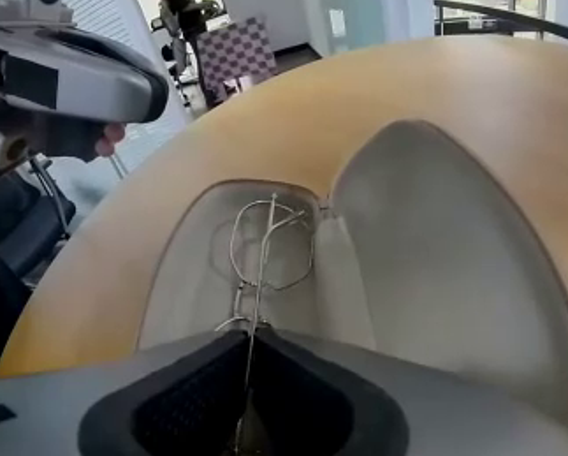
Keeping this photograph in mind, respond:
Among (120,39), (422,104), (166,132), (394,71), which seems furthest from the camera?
(166,132)

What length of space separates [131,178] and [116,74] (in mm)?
249

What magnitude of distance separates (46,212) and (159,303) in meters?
1.325

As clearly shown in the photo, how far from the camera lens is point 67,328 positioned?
16.0 centimetres

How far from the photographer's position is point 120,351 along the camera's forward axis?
14.0cm

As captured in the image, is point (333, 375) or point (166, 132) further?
point (166, 132)

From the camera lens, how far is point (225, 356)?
0.096 meters

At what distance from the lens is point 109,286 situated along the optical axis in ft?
0.595

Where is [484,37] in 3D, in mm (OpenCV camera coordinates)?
(388, -339, 365)

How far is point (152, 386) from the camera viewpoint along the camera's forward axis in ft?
0.212

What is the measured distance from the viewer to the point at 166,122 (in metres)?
1.023

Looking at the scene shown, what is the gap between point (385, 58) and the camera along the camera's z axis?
1.226 ft

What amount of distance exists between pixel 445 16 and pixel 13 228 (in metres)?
5.670

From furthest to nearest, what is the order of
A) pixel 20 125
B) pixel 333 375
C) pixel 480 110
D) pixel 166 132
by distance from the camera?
pixel 166 132
pixel 480 110
pixel 20 125
pixel 333 375

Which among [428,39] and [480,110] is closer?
[480,110]

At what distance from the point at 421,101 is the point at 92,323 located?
0.361 metres

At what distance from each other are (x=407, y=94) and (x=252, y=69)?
236.0 cm

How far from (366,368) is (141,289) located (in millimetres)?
157

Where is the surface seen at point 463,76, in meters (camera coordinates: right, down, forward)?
(0.230, -0.181, 0.271)

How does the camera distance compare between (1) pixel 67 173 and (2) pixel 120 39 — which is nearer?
(2) pixel 120 39

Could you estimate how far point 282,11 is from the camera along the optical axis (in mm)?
2861

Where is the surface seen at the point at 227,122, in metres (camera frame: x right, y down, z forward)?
(-0.078, -0.147, 0.346)

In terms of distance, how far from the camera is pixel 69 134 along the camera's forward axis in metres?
0.139
